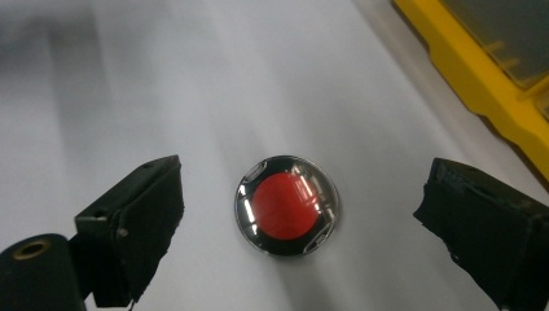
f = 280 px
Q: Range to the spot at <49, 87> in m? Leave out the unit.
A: 0.220
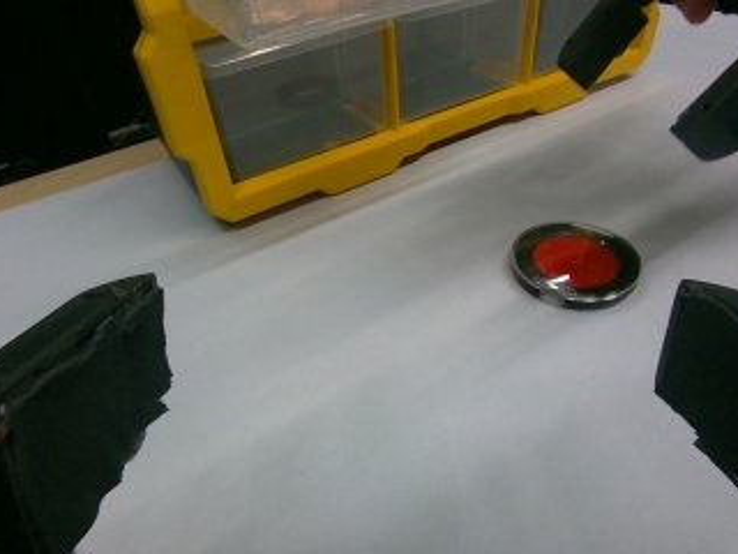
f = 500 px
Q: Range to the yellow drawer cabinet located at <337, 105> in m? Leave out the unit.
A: 0.310
